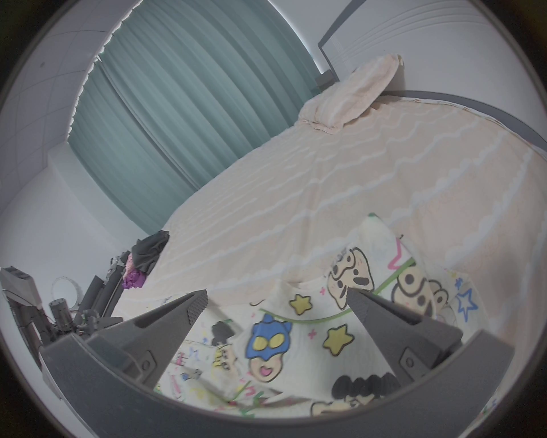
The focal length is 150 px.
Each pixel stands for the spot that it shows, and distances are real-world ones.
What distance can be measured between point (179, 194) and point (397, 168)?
2001 millimetres

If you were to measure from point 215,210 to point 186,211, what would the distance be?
58.9 cm

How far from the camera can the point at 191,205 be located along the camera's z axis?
39.34 inches

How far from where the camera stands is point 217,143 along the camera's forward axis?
133.0 centimetres

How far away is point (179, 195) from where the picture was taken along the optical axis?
164.7cm

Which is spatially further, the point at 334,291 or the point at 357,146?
the point at 357,146

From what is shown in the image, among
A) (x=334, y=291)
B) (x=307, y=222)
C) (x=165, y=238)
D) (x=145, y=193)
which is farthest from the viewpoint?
(x=145, y=193)

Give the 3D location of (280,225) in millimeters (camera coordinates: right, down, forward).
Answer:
(12, 10, 251)

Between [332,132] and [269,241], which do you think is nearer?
[269,241]

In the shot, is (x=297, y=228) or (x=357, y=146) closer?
(x=297, y=228)

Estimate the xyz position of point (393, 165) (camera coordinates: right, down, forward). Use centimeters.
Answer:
(19.4, -8.6, 18.8)

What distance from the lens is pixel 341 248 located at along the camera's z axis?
0.160 metres

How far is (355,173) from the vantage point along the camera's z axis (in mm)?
231

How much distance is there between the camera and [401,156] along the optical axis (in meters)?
0.185

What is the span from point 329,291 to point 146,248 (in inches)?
33.14

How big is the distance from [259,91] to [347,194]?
1400 millimetres

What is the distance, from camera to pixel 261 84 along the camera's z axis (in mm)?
1011

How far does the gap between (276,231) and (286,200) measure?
8.2cm

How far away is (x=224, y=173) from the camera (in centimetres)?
106.9

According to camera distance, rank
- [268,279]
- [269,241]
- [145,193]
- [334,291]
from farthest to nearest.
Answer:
[145,193], [269,241], [268,279], [334,291]

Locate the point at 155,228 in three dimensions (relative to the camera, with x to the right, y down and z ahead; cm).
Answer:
(-188.9, 14.2, 197.7)

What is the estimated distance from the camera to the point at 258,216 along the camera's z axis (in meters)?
0.316

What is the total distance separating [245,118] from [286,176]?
3.932 feet
